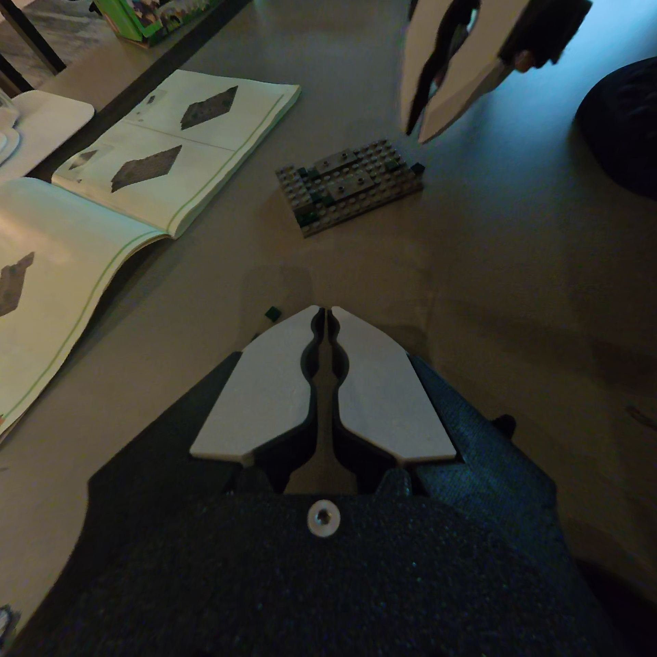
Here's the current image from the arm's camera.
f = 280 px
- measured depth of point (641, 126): 17.6 centimetres
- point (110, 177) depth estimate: 25.8 centimetres
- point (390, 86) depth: 26.0 centimetres
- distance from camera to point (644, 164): 17.1 centimetres
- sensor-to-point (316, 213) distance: 20.6 centimetres
